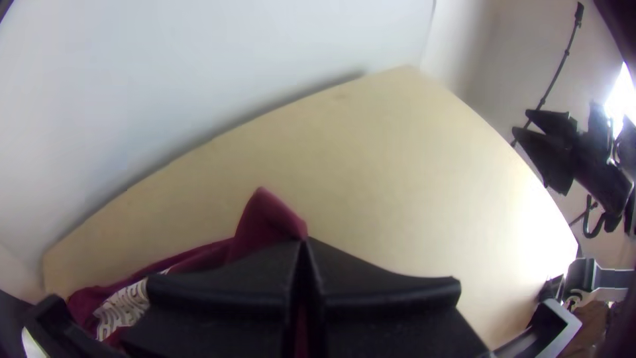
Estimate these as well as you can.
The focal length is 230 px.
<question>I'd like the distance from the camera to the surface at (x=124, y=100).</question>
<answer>33.5cm.</answer>
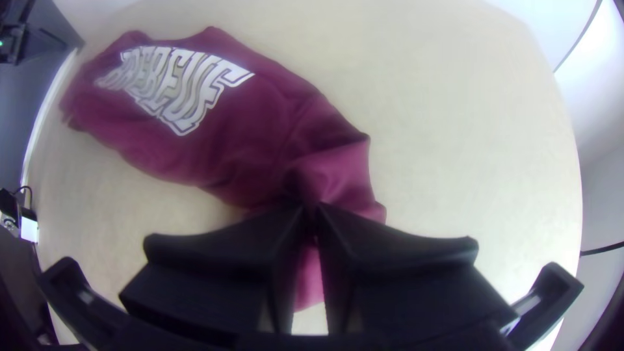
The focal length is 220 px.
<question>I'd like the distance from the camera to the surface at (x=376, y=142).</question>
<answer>16.2cm.</answer>
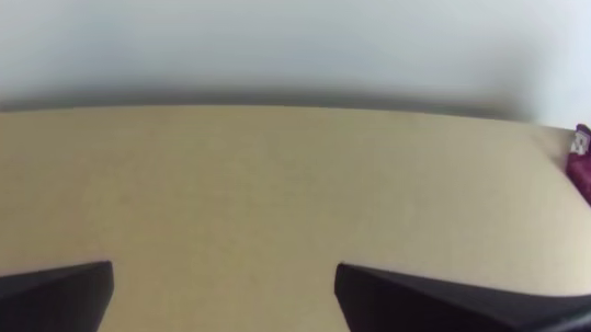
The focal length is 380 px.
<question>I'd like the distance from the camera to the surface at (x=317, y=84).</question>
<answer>62.2cm.</answer>
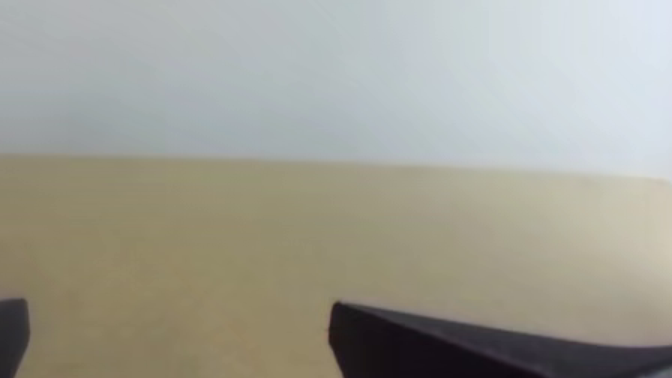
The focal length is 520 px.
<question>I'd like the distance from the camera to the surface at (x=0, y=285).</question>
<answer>25.6cm.</answer>
